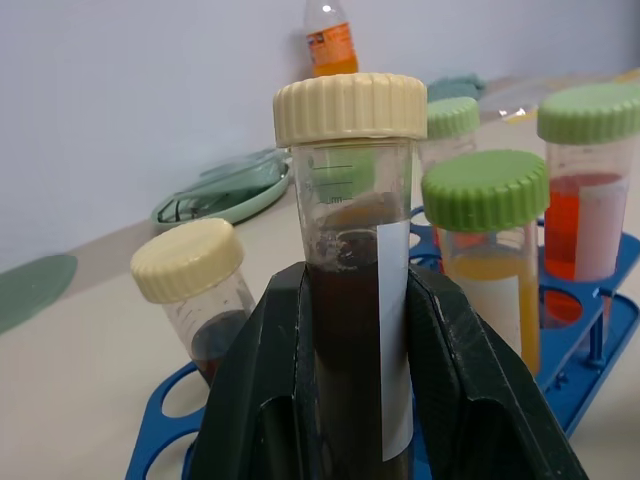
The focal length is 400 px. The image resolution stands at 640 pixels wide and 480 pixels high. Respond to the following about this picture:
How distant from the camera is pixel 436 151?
20.5 cm

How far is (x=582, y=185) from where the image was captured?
151mm

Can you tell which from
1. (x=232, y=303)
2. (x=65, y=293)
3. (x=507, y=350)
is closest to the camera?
(x=507, y=350)

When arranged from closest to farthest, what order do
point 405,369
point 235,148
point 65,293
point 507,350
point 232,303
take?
1. point 507,350
2. point 405,369
3. point 232,303
4. point 65,293
5. point 235,148

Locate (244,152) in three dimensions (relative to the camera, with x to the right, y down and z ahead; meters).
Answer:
(-0.120, -0.142, 0.638)

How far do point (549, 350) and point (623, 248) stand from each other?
0.238 feet

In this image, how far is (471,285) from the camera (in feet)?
0.391

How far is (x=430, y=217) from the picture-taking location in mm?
119

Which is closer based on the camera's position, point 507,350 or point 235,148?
point 507,350

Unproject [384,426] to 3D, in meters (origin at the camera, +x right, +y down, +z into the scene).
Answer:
(0.015, 0.042, 0.089)

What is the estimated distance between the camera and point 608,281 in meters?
0.163

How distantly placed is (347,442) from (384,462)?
1.0 cm

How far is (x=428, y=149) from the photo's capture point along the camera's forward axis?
204 millimetres

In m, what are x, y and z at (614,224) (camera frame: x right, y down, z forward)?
(0.117, -0.006, 0.154)

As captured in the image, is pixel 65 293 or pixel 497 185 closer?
pixel 497 185

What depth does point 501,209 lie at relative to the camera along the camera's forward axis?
10.3 centimetres

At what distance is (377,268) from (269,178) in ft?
1.419

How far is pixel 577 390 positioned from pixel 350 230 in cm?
15.1

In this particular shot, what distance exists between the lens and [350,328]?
3.30 inches

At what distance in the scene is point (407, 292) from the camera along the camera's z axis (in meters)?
0.087

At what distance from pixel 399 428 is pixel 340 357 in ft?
0.078

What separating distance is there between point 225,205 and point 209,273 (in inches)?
15.00

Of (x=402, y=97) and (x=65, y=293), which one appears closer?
(x=402, y=97)
